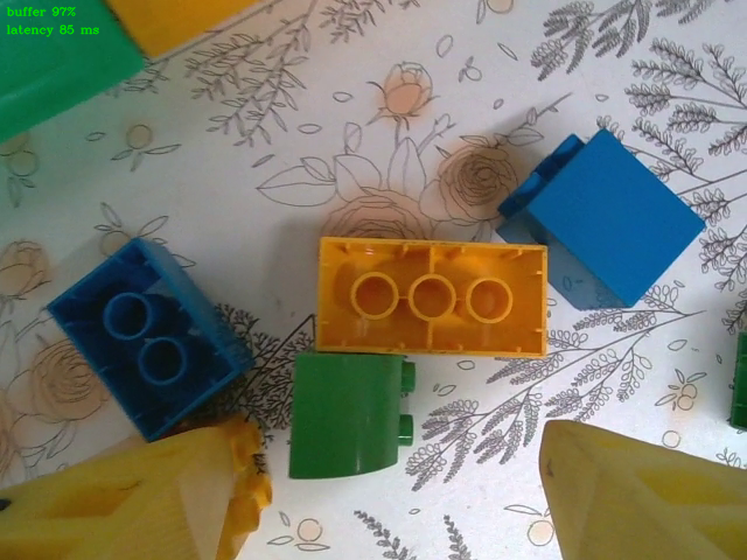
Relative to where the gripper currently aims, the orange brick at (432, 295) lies 1.4 centimetres right and 1.1 centimetres up.
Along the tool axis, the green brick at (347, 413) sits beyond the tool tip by 2.1 centimetres.
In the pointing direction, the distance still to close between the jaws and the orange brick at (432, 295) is 4.7 centimetres.
